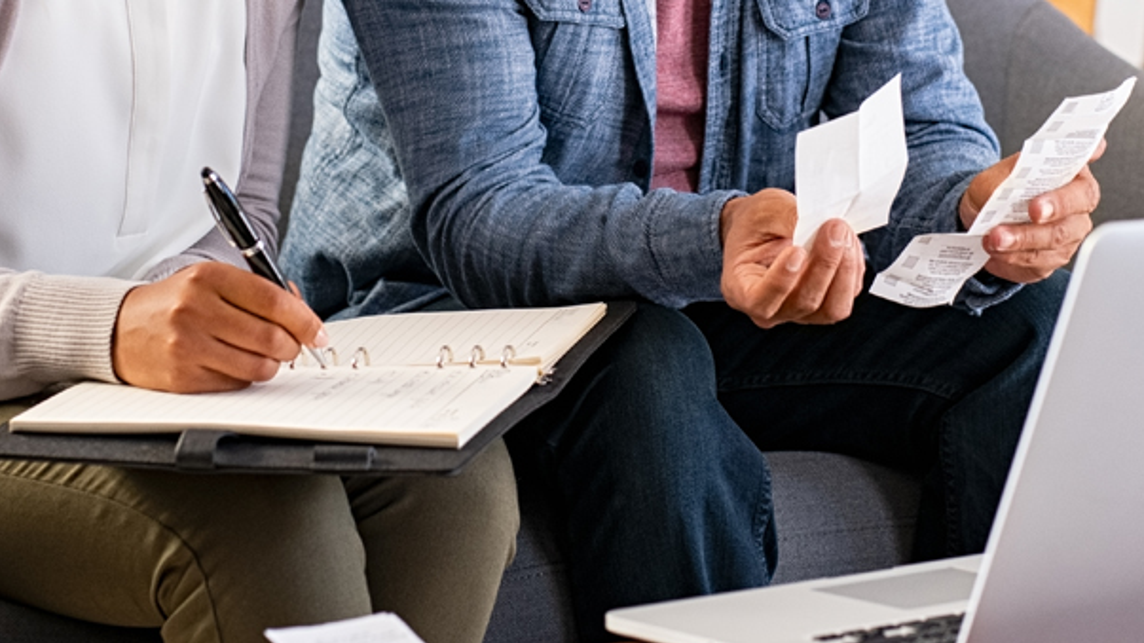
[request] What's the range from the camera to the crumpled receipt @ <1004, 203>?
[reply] It's roughly 179.9 centimetres from the lens.
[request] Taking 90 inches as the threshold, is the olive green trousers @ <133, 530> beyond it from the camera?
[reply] No
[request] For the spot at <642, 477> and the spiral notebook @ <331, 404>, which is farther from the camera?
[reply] That's the spot at <642, 477>.
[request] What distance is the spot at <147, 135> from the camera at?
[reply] It's roughly 204.4 centimetres from the lens.
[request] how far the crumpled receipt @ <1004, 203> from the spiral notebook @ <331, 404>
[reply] Just about 44.4 centimetres.
